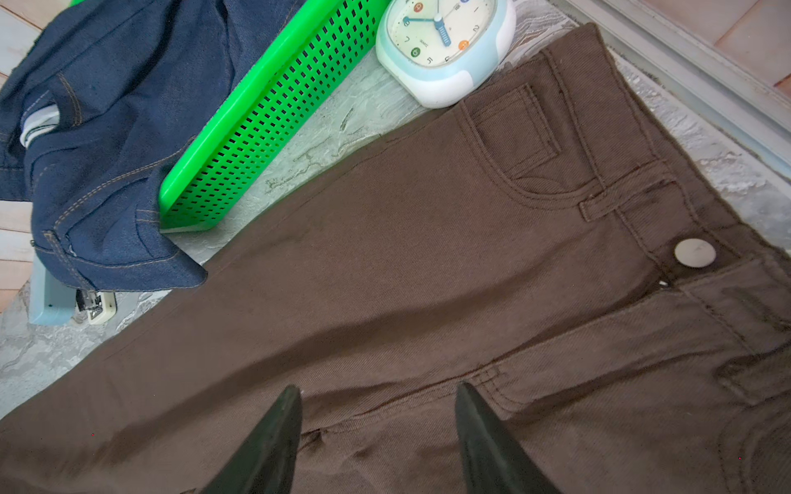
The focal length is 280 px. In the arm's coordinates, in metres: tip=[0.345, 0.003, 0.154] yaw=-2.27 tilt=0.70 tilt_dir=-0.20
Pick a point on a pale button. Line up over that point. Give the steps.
Pale button: pixel (695, 254)
Going straight down, the gripper lands at: (432, 338)
Offset right in the picture ≈ 0.153 m
Offset up in the picture ≈ 0.053 m
Picture right, in the arm's axes = (cos(yaw), sin(yaw)) = (cos(-2.27), sin(-2.27)) = (-0.644, -0.765)
Picture up, in the arm's axes = (-sin(yaw), cos(yaw)) = (0.765, -0.644)
Move = offset right * picture right + offset up * picture up = 0.153 * (-0.644, -0.765) + 0.053 * (0.765, -0.644) = (-0.058, -0.151) m
Goal = tip + move = (0.345, 0.003) + (-0.058, -0.151) = (0.287, -0.148) m
Distance to move = sqrt((-0.058)^2 + (-0.151)^2) = 0.162 m
Lined up already (within 0.02 m)? 0.162 >= 0.02, so no
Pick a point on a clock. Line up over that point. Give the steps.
Clock: pixel (445, 46)
Going straight down, the gripper lands at: (432, 338)
Offset right in the picture ≈ 0.018 m
Offset up in the picture ≈ 0.207 m
Picture right, in the arm's axes = (cos(yaw), sin(yaw)) = (cos(-2.27), sin(-2.27)) = (-0.644, -0.765)
Picture up, in the arm's axes = (-sin(yaw), cos(yaw)) = (0.765, -0.644)
Move = offset right * picture right + offset up * picture up = 0.018 * (-0.644, -0.765) + 0.207 * (0.765, -0.644) = (0.147, -0.147) m
Goal = tip + move = (0.345, 0.003) + (0.147, -0.147) = (0.492, -0.144) m
Distance to move = sqrt(0.147^2 + (-0.147)^2) = 0.208 m
Lined up already (within 0.02 m)? 0.208 >= 0.02, so no
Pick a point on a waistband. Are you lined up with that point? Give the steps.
Waistband: pixel (637, 136)
Going straight down, the gripper lands at: (432, 338)
Offset right in the picture ≈ 0.136 m
Offset up in the picture ≈ 0.126 m
Picture right, in the arm's axes = (cos(yaw), sin(yaw)) = (cos(-2.27), sin(-2.27)) = (-0.644, -0.765)
Picture up, in the arm's axes = (-sin(yaw), cos(yaw)) = (0.765, -0.644)
Move = offset right * picture right + offset up * picture up = 0.136 * (-0.644, -0.765) + 0.126 * (0.765, -0.644) = (0.009, -0.185) m
Goal = tip + move = (0.345, 0.003) + (0.009, -0.185) = (0.354, -0.182) m
Distance to move = sqrt(0.009^2 + (-0.185)^2) = 0.185 m
Lined up (within 0.02 m)? 0.185 >= 0.02, so no
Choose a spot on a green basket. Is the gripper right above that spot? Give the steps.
Green basket: pixel (256, 120)
Going straight down, the gripper lands at: (432, 338)
Offset right in the picture ≈ -0.132 m
Offset up in the picture ≈ 0.162 m
Picture right, in the arm's axes = (cos(yaw), sin(yaw)) = (cos(-2.27), sin(-2.27)) = (-0.644, -0.765)
Picture up, in the arm's axes = (-sin(yaw), cos(yaw)) = (0.765, -0.644)
Move = offset right * picture right + offset up * picture up = -0.132 * (-0.644, -0.765) + 0.162 * (0.765, -0.644) = (0.209, -0.003) m
Goal = tip + move = (0.345, 0.003) + (0.209, -0.003) = (0.554, 0.000) m
Distance to move = sqrt(0.209^2 + (-0.003)^2) = 0.209 m
Lined up (within 0.02 m)? 0.209 >= 0.02, so no
